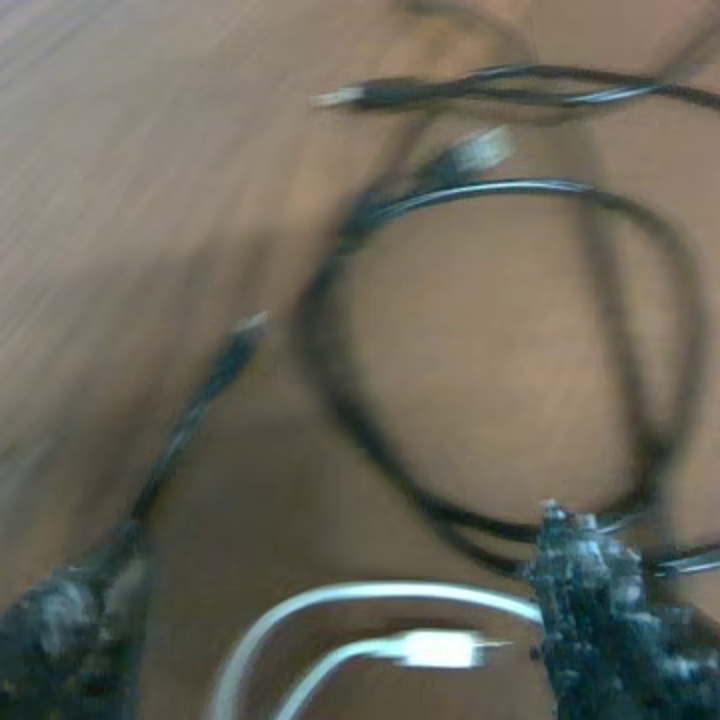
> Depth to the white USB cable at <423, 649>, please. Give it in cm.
Around 17 centimetres.
